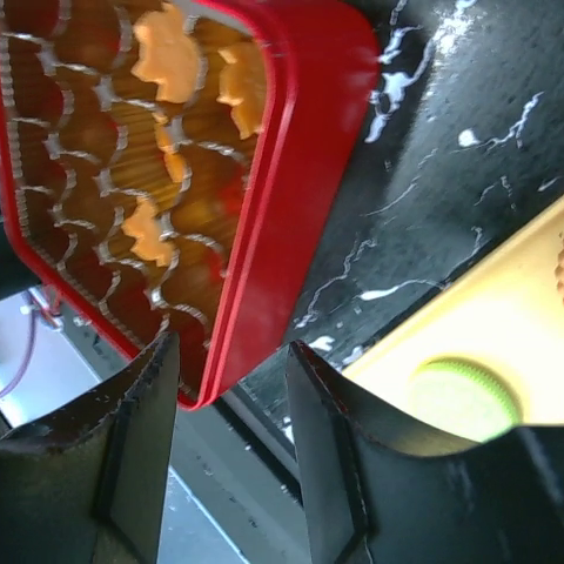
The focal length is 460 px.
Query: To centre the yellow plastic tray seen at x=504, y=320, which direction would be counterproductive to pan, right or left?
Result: left
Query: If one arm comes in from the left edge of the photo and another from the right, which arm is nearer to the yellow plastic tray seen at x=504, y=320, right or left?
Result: right
